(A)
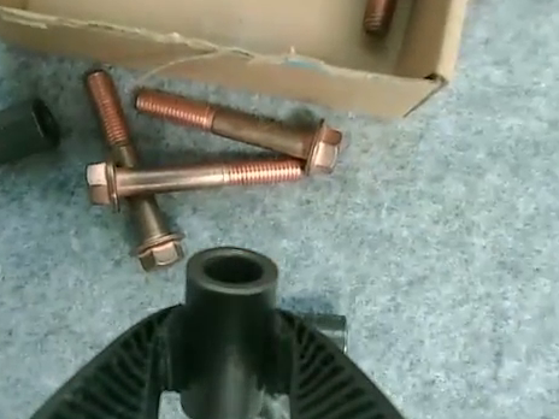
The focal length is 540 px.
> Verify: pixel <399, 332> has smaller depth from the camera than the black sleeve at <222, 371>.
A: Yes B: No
B
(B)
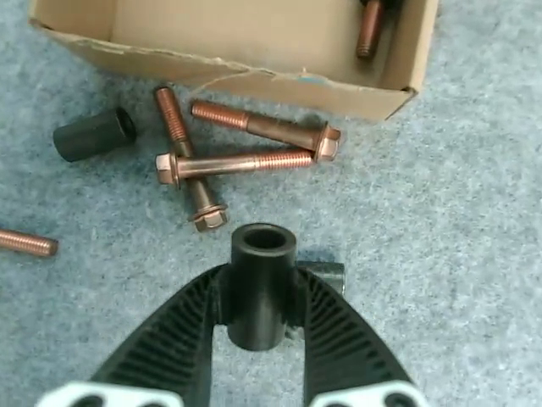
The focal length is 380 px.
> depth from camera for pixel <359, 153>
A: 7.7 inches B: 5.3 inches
A
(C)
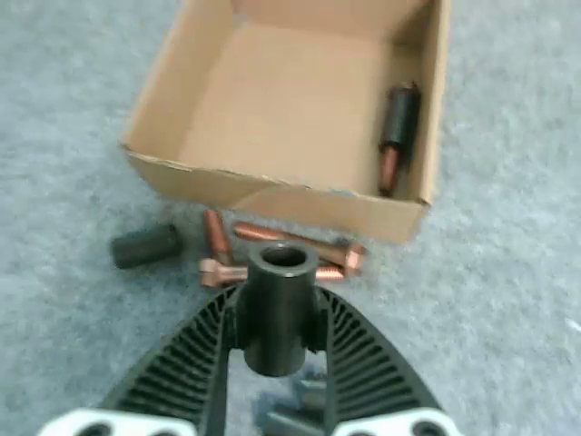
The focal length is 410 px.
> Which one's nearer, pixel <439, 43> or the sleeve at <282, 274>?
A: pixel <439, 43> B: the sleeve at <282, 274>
B
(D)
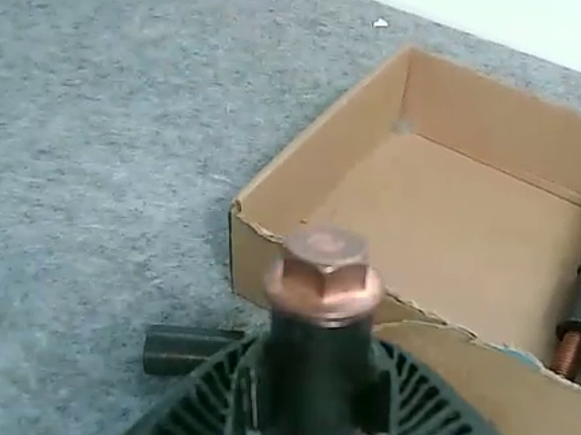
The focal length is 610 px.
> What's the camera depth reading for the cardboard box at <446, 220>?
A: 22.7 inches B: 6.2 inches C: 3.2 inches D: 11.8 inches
D
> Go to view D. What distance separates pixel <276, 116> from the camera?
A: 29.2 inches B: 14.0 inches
B
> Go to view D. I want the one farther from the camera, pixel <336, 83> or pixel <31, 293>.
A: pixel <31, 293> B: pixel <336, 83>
B
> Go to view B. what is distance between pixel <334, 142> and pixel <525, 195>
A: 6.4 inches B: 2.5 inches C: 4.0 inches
C
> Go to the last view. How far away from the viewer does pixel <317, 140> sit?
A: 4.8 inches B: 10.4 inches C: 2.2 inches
B
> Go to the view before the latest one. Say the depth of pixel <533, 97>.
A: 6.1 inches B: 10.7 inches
B
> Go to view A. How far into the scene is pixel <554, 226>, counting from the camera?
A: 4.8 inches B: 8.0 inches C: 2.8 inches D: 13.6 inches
B
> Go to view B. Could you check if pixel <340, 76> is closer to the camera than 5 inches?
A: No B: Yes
A
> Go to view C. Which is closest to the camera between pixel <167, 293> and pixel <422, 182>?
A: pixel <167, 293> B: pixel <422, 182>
B
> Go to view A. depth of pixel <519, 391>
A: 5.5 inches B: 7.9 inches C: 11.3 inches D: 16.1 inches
B
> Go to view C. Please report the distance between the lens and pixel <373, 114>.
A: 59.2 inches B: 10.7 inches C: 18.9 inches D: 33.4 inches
B
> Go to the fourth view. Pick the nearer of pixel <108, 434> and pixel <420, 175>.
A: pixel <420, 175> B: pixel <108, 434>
B
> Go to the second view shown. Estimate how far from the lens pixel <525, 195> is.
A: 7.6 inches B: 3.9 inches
A
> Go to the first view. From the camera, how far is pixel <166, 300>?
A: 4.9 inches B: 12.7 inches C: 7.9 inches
C
